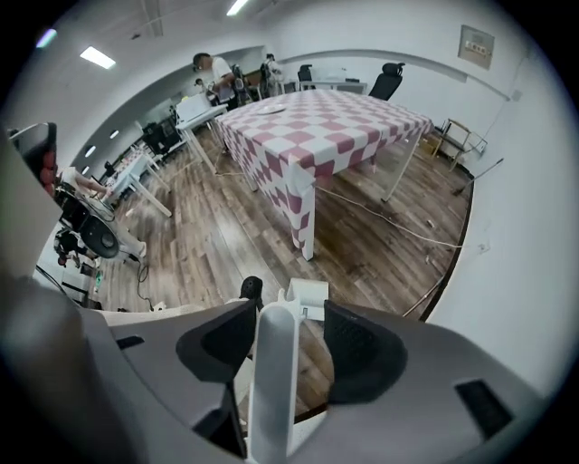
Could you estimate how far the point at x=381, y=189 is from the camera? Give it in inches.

44.8 in.

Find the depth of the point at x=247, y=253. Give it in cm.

101.7 cm.

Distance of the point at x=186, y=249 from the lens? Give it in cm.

112.3 cm.

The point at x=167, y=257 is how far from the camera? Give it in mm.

1116 mm.

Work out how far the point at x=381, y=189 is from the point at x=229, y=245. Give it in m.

1.481 m.

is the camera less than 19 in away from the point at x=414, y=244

No.

